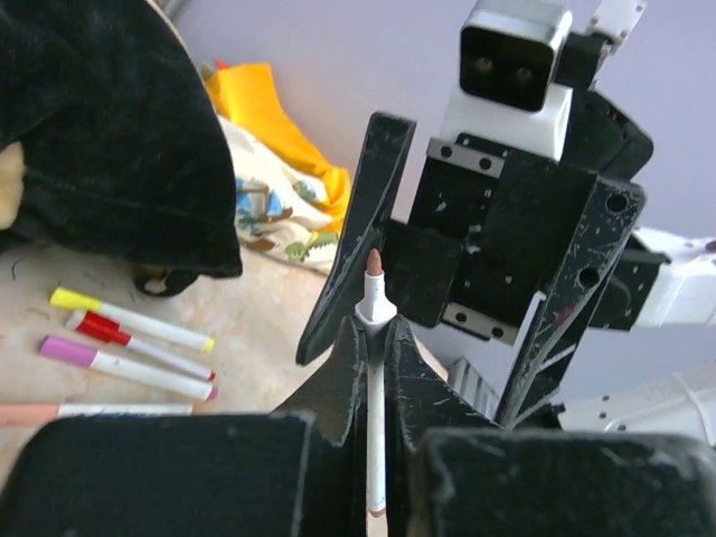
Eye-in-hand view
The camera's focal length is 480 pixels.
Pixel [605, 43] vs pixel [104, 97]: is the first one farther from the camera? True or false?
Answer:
false
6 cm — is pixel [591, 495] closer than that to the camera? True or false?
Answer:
true
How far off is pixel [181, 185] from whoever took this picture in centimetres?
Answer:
32.4 cm
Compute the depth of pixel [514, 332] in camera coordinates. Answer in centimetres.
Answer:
24.4 cm
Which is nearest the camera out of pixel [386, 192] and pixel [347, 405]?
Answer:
pixel [347, 405]
